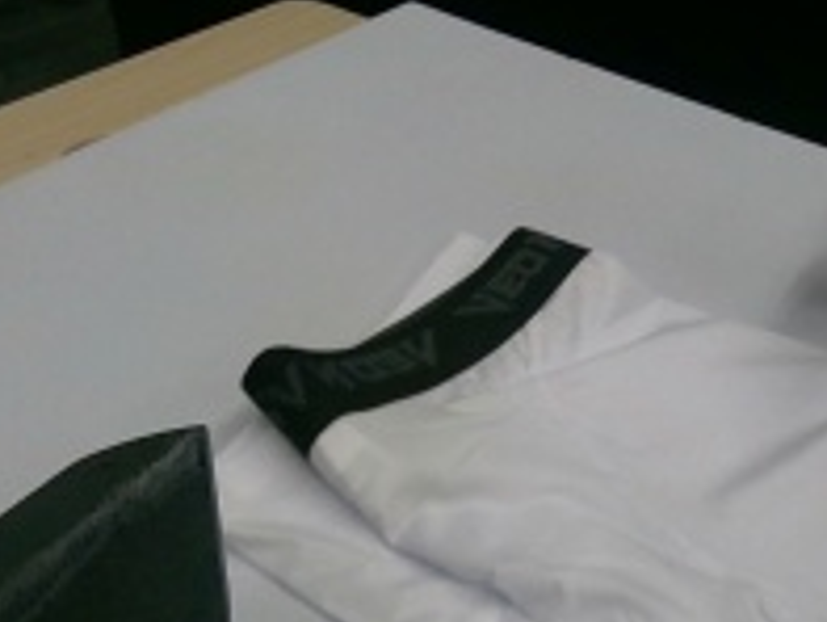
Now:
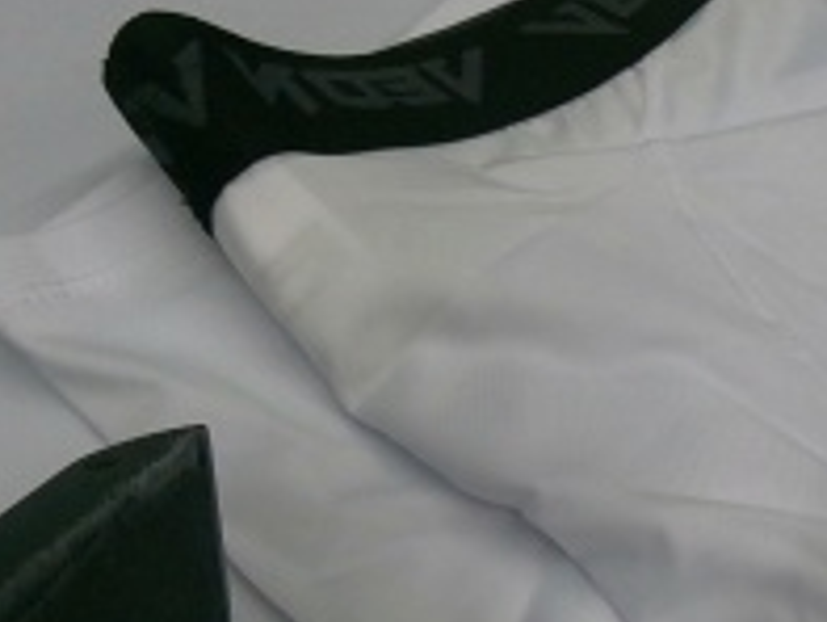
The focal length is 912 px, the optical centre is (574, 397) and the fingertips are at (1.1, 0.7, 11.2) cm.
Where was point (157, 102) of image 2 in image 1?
[279, 396]
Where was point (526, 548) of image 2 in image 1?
[493, 601]
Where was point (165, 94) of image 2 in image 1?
[283, 391]
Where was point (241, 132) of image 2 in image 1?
[321, 407]
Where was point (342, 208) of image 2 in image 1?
[376, 438]
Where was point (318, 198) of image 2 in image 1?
[364, 435]
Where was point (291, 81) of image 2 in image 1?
[338, 371]
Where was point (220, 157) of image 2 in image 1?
[314, 422]
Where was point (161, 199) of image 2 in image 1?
[276, 438]
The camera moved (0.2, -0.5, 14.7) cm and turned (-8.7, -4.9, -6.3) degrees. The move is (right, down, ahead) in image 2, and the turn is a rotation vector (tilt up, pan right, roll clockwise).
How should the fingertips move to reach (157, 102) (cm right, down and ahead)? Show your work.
Match in image 1: (279, 396)
Lens distortion: small
Without the rotation = (279, 396) rotated by (8.7, 4.9, 6.3) degrees = (369, 230)
Shift in x = 369 - 157 = 212 px
Pixels from centre = 369 - 574 = -205 px
Depth = (focal length * move right - pixels from centre * move ahead) / shift = (912 * 0.2 - (-205) * 14.7) / 212 = (182.4 - (-3013.5)) / 212 = 3195.9 / 212 = 15.1 cm
Right of the camera = (x - centre x) * depth / focal length = (157 - 574) * 15.1 / 912 = -6.9 cm
Down from the camera = (y - centre y) * depth / focal length = (102 - 397) * 15.1 / 912 = -4.9 cm
From the fingertips = (right, down, depth) - fingertips = (-6.9, -4.9, 15.1) - (1.1, 0.7, 11.2) = (-8.0, -5.6, 3.9) cm
Is that point where the fingertips would close? no
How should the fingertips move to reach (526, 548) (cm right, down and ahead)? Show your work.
Match in image 1: (493, 601)
Lens distortion: small
Without the rotation = (493, 601) rotated by (8.7, 4.9, 6.3) degrees = (558, 453)
Shift in y = 453 - 548 = -95 px
Pixels from centre = 453 - 397 = 56 px
Depth = (focal length * move down - pixels from centre * move ahead) / shift = (912 * (-0.5) - 56 * 14.7) / (-95) = (-456 - 823.2) / (-95) = -1279.2 / (-95) = 13.5 cm
Right of the camera = (x - centre x) * depth / focal length = (526 - 574) * 13.5 / 912 = -0.7 cm
Down from the camera = (y - centre y) * depth / focal length = (548 - 397) * 13.5 / 912 = 2.2 cm
From the fingertips = (right, down, depth) - fingertips = (-0.7, 2.2, 13.5) - (1.1, 0.7, 11.2) = (-1.8, 1.5, 2.3) cm
Is that point where the fingertips would close? no
